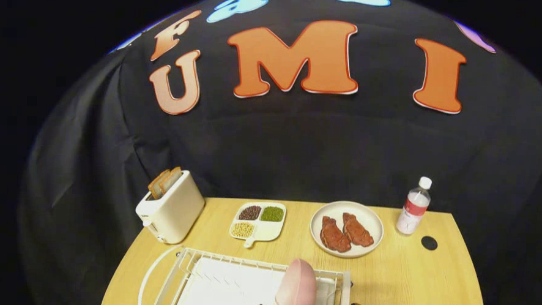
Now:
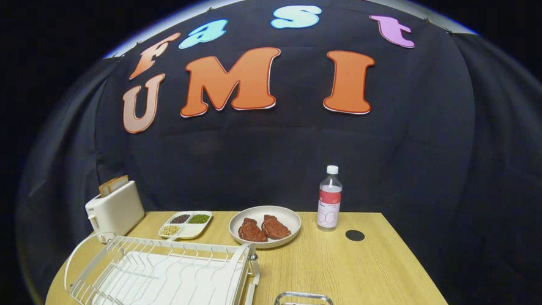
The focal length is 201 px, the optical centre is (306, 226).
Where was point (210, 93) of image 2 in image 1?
[270, 70]
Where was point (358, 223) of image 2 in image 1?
[432, 228]
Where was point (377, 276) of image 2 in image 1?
[443, 291]
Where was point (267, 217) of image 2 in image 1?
[346, 217]
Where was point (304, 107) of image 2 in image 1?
[390, 95]
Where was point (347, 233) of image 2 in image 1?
[423, 240]
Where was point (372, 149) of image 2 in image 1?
[454, 151]
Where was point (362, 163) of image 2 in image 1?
[446, 164]
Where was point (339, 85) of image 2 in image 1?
[431, 78]
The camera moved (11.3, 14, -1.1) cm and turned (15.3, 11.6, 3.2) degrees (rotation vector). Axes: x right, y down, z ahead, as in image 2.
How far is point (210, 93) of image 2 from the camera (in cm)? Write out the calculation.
In image 1: (270, 70)
Lens distortion: too large to triangulate
Depth by eye ~ 44.9 cm
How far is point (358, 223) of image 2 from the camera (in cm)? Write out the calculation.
In image 1: (432, 228)
Lens distortion: too large to triangulate
Depth by eye ~ 57.1 cm
